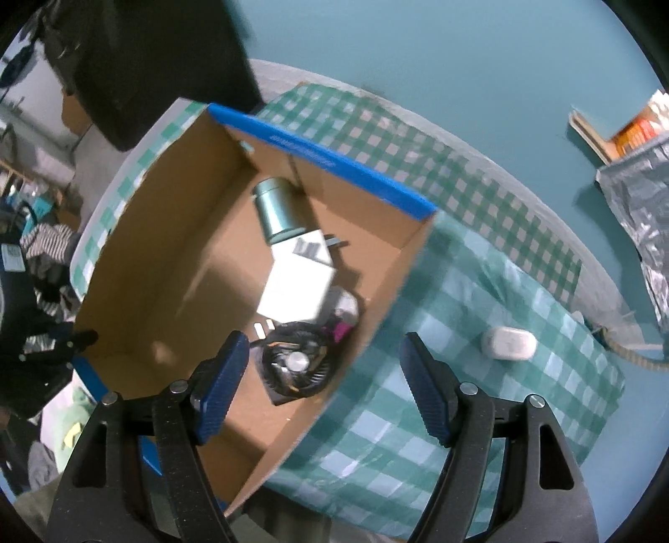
* **the surface at (434, 250) depth (centimeters):** 26.6
* **white case position in the image:** (508, 343)
